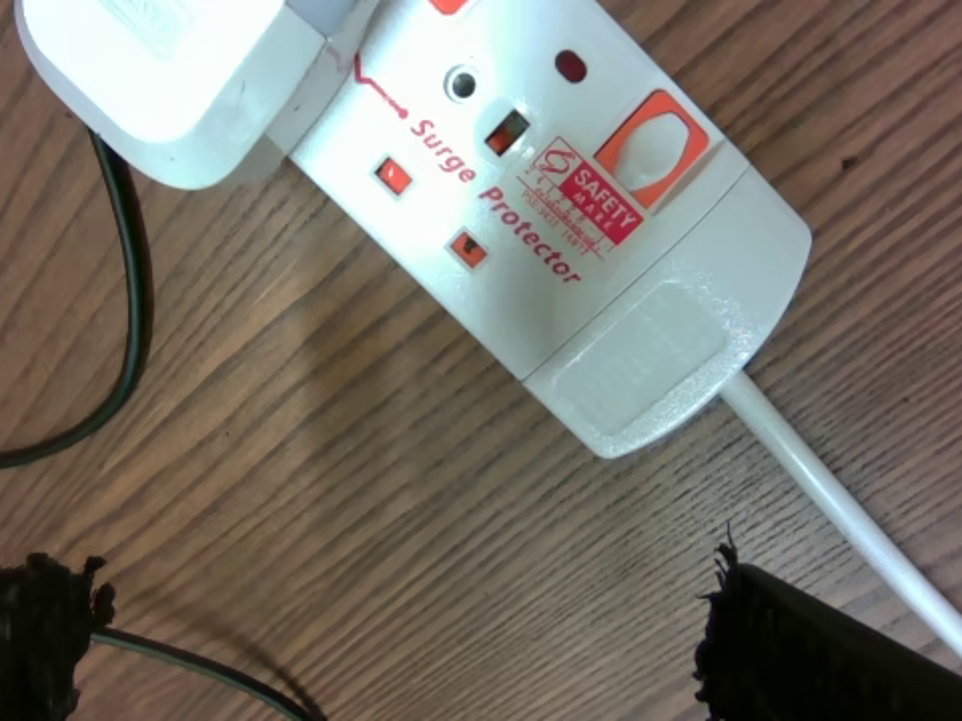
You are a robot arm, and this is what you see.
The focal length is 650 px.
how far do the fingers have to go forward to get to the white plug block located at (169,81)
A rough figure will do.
About 42 millimetres.
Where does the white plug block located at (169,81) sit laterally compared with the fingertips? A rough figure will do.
Left by 38 millimetres.
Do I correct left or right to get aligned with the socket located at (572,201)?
Right.
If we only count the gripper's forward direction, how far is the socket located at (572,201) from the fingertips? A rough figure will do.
About 61 millimetres.
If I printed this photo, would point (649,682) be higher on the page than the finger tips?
No.
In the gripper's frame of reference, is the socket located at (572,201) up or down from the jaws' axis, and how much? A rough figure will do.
Up by 45 millimetres.
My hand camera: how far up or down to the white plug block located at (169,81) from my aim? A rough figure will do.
Up by 68 millimetres.
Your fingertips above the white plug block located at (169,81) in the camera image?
No.
